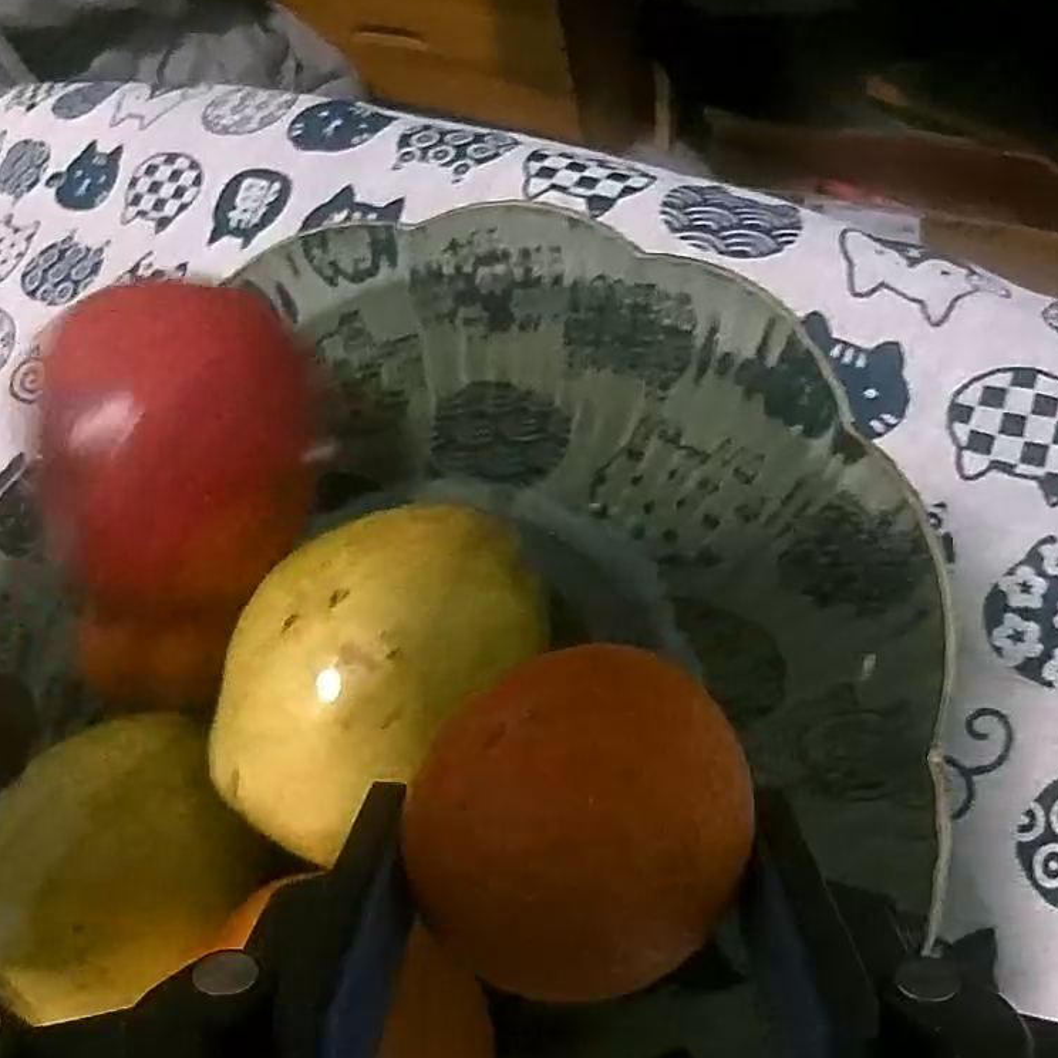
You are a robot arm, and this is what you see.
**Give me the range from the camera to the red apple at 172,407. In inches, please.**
5.8 inches.

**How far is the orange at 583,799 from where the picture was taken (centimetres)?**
9.5 centimetres, roughly.

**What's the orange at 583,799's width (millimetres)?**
Somewhere near 43 millimetres.

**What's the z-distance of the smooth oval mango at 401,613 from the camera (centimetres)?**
15.2 centimetres from the camera.

